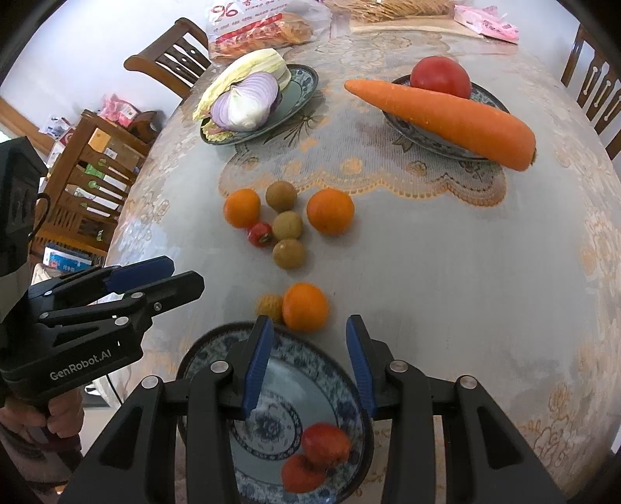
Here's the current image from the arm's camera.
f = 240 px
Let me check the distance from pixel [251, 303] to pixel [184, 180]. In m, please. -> Around 0.209 metres, point to point.
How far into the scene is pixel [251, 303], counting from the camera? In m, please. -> Looks like 0.196 metres.
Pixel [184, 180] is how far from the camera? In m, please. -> The camera is 0.281 metres from pixel [184, 180].
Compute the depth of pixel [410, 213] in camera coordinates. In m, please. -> 0.176 metres.
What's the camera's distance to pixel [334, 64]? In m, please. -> Its depth is about 0.270 metres.
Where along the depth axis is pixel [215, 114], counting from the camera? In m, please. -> 0.227 metres.
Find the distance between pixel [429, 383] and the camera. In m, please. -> 0.072 metres or so.
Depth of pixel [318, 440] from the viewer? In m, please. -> Roughly 0.118 metres.
